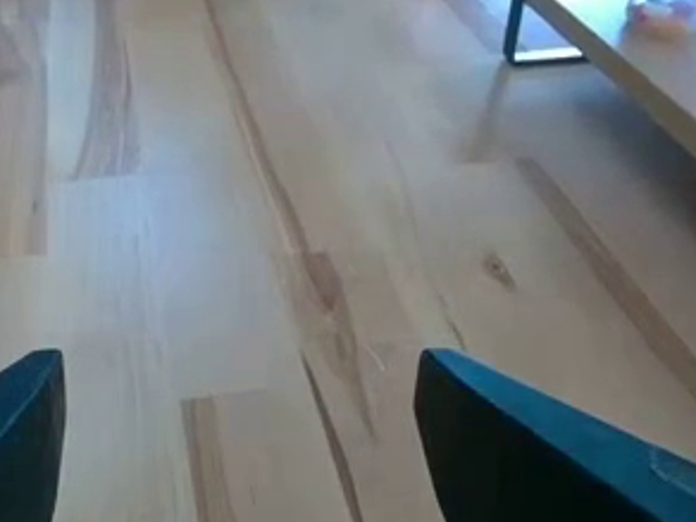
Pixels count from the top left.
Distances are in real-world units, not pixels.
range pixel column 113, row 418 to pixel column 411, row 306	11.6 cm
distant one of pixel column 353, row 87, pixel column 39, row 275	Pixel column 353, row 87
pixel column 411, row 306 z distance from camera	29.2 cm
